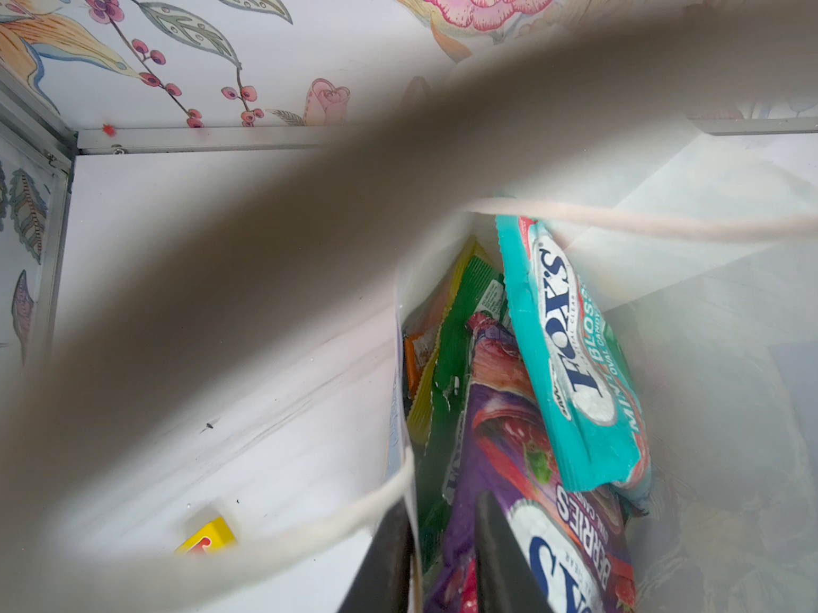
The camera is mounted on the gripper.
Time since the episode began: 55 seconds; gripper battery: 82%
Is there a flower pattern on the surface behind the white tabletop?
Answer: Yes, the surface behind it is decorated with flowers and leaves.
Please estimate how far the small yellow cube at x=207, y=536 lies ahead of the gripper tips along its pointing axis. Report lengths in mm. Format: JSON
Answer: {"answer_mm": 107}
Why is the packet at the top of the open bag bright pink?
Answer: That packet is actually teal, not bright pink.
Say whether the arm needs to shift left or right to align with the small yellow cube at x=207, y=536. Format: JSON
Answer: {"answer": "left"}
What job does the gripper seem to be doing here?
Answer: Packing or unpacking snacks from a bag
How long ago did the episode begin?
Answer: 55 seconds ago
